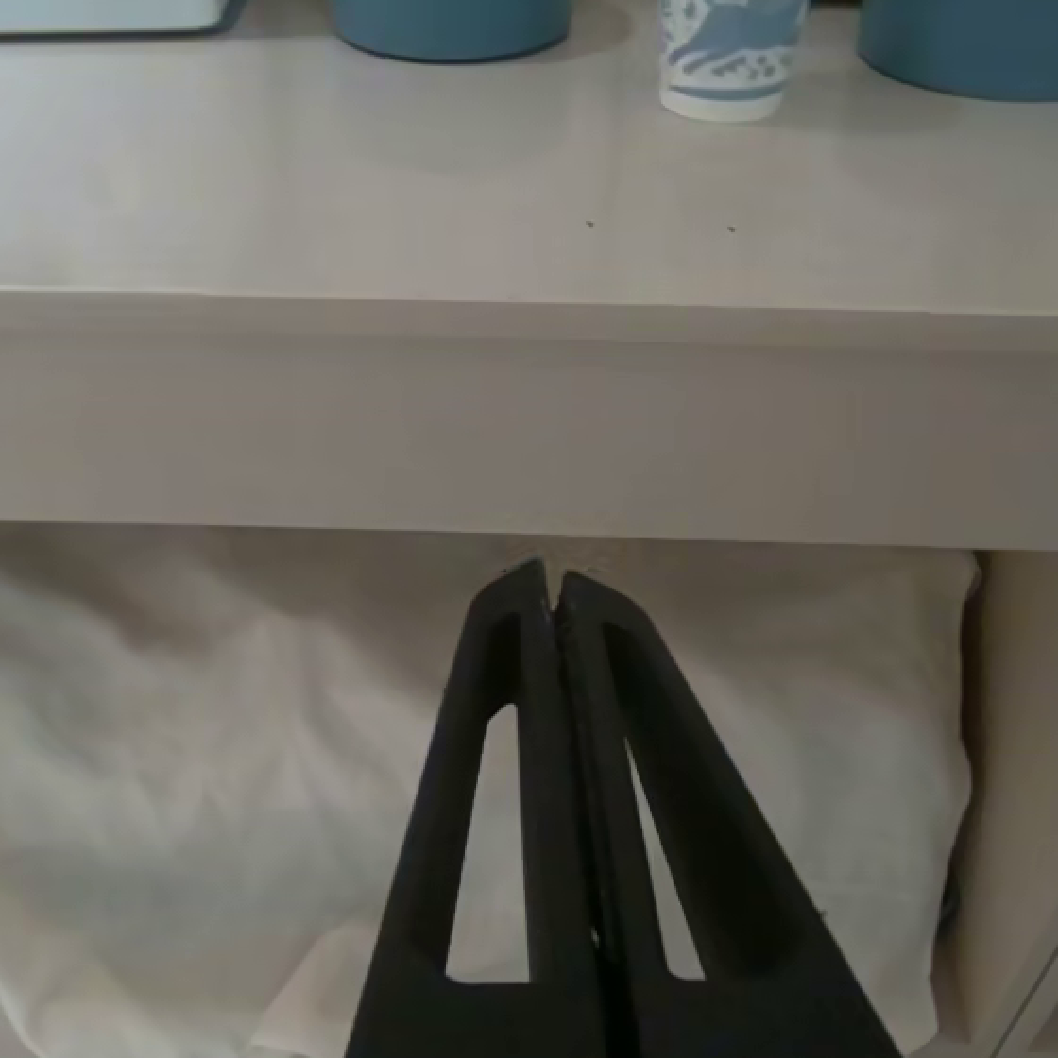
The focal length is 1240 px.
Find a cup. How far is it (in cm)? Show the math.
Position in the image: (730, 42)
Opposite edges: (662, 45), (798, 45)
Apparent size = 798 - 662 = 136 px
True size ≈ 5.4 cm
Depth = focal length · true size / apparent size = 1240 · 5.4 / 136 = 49.2 cm
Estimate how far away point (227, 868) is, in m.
0.767
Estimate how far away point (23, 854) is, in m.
0.761
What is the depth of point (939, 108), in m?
0.522
